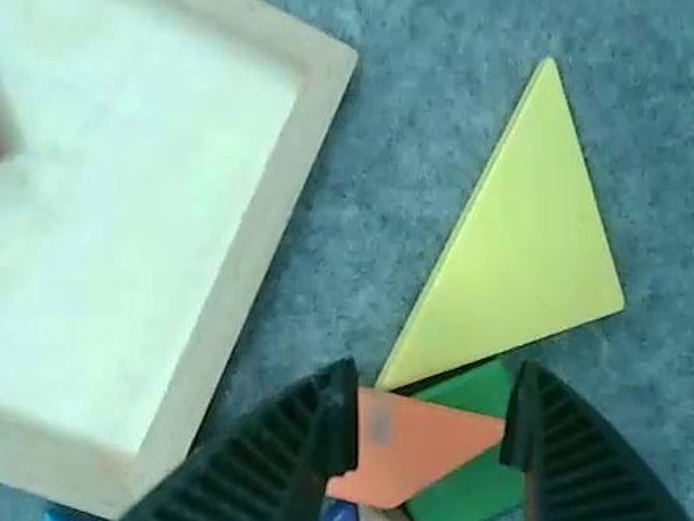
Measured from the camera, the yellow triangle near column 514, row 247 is 183 millimeters away.
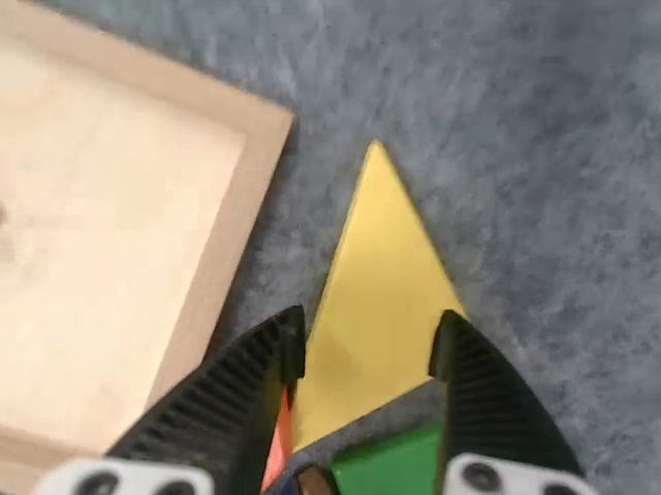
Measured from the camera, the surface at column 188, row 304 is 133 millimeters away.
